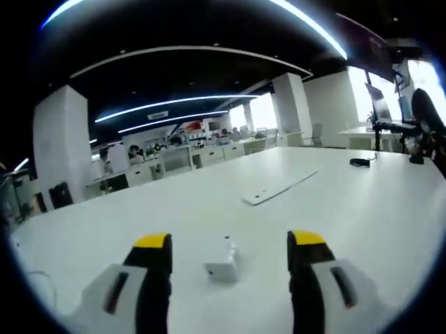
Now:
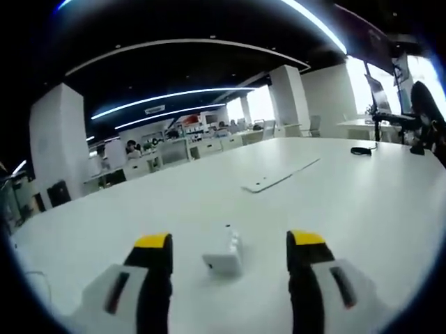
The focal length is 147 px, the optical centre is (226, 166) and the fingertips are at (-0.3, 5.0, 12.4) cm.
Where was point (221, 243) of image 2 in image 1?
[220, 253]
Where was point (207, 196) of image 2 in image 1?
[208, 207]
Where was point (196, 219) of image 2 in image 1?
[197, 229]
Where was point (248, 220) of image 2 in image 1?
[246, 232]
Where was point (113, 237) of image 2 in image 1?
[116, 243]
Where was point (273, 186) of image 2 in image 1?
[272, 199]
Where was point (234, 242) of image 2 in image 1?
[232, 253]
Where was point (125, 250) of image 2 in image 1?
[125, 251]
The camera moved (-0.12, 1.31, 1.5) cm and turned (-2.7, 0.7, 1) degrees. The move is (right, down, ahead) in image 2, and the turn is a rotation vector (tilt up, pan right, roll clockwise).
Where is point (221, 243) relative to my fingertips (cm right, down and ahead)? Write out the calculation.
Same point in image 1: (220, 253)
Lens distortion: too large to triangulate
Depth ≈ 13.2 cm
Right of the camera ≈ -0.5 cm
Down from the camera ≈ 7.6 cm
From the fingertips = (right, down, depth) - fingertips = (-0.5, 7.6, 13.2) - (-0.3, 5.0, 12.4) = (-0.2, 2.6, 0.8) cm
Would closing now pinch that exact spot? no
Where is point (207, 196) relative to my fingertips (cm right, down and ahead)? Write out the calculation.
Same point in image 1: (208, 207)
Lens distortion: small
With the camera's turn undone = (208, 207) rotated by (2.7, -0.7, -1) degrees = (207, 200)
Shift in y = 200 - 196 = 4 px, too small to triangulate
Depth ≈ 34.2 cm
Right of the camera ≈ -4.5 cm
Down from the camera ≈ 7.2 cm
From the fingertips = (right, down, depth) - fingertips = (-4.5, 7.2, 34.2) - (-0.3, 5.0, 12.4) = (-4.2, 2.2, 21.8) cm
Would closing now pinch that exact spot? no
